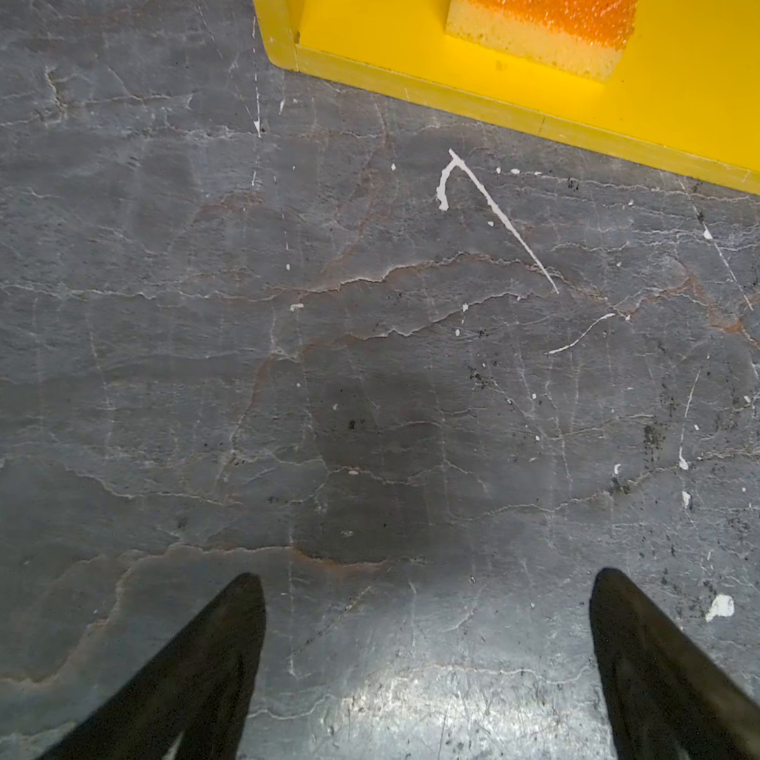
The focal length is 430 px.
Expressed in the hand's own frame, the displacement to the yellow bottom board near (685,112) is 111 mm to the right, 95 mm up and 142 mm forward.
